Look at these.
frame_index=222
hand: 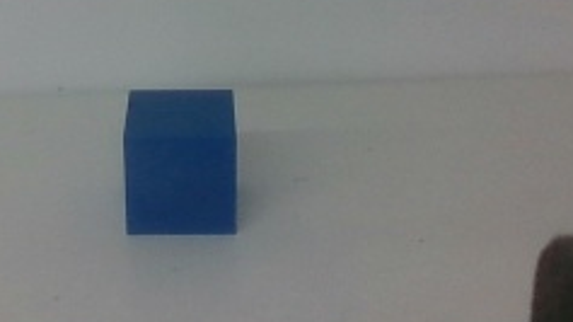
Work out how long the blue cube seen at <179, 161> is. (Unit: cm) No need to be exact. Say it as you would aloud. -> seven centimetres
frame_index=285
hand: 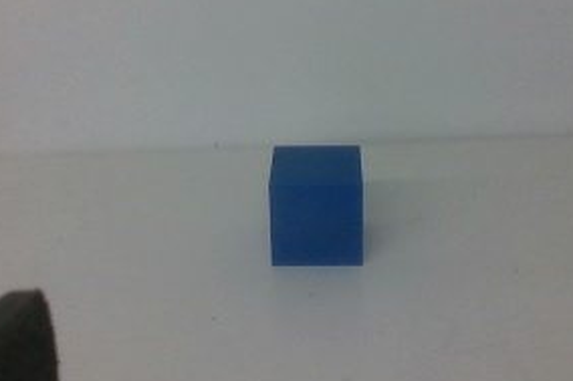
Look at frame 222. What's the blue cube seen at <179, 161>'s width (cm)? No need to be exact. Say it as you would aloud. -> five centimetres
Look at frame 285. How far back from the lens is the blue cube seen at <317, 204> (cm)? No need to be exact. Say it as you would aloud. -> forty-nine centimetres
